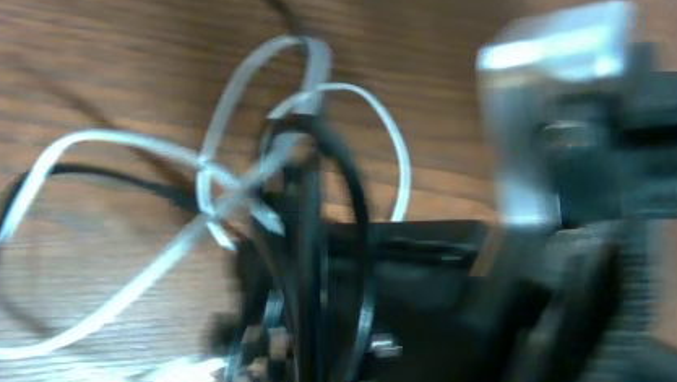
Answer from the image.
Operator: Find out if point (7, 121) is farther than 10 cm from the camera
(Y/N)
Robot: Y.
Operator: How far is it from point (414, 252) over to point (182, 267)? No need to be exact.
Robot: The straight-line distance between point (414, 252) and point (182, 267) is 15 cm.
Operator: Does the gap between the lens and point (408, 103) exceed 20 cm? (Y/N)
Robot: Y.
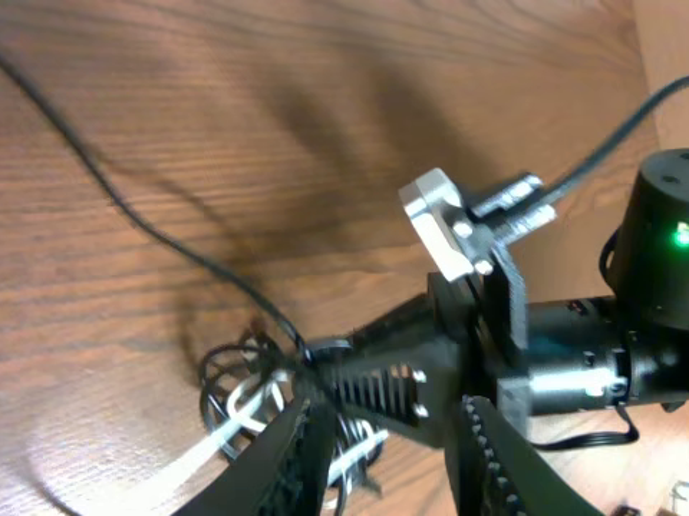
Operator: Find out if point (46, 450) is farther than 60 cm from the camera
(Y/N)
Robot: N.
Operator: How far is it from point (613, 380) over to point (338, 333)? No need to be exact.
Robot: The straight-line distance between point (613, 380) and point (338, 333) is 21 cm.
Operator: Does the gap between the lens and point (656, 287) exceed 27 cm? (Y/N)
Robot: N.
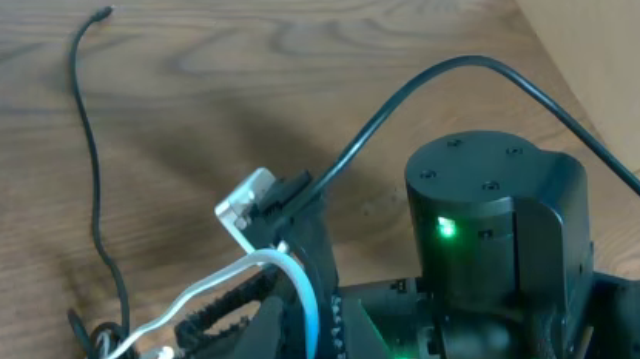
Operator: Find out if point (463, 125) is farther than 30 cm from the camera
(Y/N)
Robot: Y.
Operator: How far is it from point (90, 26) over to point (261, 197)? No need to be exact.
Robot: The straight-line distance between point (90, 26) and point (261, 197) is 34 cm.
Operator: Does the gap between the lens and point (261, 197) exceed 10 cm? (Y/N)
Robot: Y.
